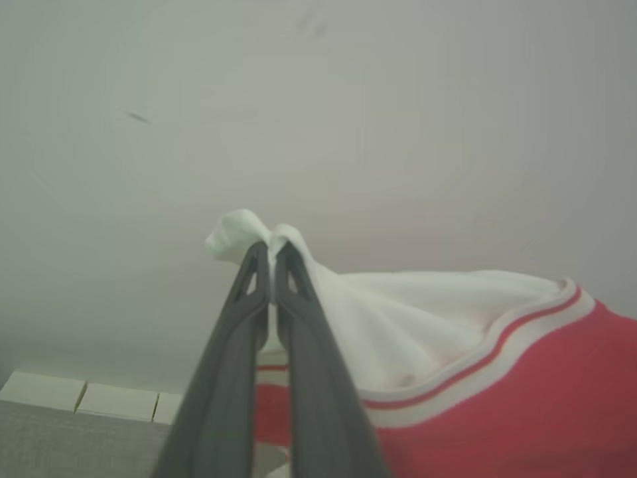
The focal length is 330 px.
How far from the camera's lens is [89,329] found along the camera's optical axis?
0.362m

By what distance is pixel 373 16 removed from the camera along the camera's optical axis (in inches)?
8.80

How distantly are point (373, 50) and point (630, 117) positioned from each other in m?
0.219

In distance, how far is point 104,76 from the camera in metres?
0.229

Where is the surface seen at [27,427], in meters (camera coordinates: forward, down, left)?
(0.182, 0.120, 0.182)

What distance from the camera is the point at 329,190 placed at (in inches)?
11.32

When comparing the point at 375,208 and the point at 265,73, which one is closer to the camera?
the point at 265,73

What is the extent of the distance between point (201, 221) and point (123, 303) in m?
0.148

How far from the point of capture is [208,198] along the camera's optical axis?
285 millimetres

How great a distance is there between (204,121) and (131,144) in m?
0.067

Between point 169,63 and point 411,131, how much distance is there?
0.195 meters

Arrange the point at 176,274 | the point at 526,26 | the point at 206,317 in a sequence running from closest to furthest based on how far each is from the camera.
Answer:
the point at 526,26 < the point at 176,274 < the point at 206,317

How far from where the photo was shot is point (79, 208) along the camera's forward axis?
0.283 meters

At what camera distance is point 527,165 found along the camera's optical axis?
0.944ft

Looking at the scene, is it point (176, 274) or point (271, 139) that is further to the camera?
point (176, 274)

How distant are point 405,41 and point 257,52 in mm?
106

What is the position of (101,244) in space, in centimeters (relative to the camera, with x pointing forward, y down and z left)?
(30.4, 0.6, 21.8)

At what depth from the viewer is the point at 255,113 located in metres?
0.251

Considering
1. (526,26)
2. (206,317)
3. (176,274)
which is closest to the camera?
(526,26)

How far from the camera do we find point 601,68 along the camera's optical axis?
9.95 inches

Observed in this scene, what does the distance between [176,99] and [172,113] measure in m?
0.012

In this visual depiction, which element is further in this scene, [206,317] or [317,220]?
[206,317]

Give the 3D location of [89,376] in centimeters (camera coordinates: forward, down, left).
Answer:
(40.2, 18.5, 30.3)
